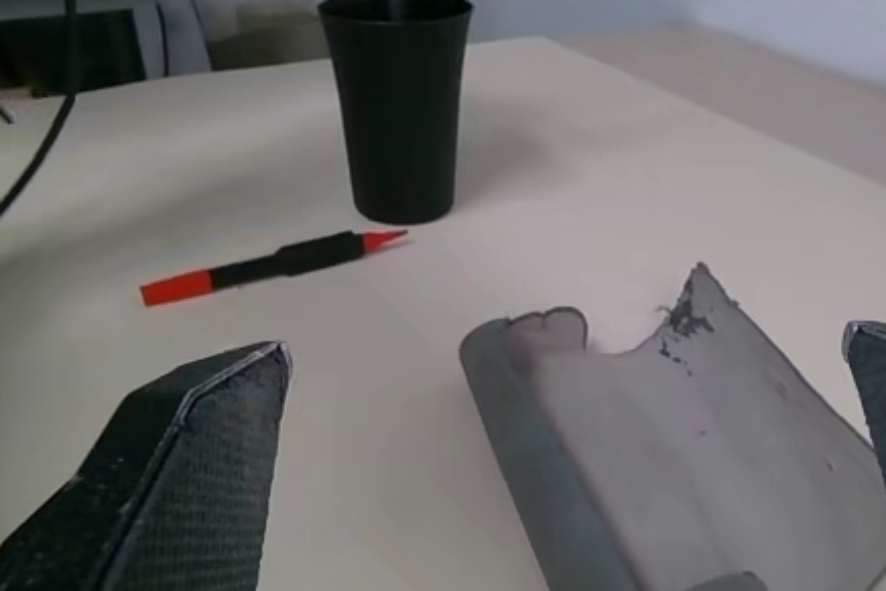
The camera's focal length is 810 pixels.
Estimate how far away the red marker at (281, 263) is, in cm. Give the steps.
Physical span ≈ 14.1 cm
Endpoints: (143, 298), (407, 232)
Span in pixels = sqrt((407 - 143)^2 + (298 - 232)^2) = 272 px
Depth = focal length * physical span / span in pixels = 810 * 14.1 / 272 = 42.0 cm
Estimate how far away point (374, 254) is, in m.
0.439
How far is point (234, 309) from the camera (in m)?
0.390
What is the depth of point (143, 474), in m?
0.065
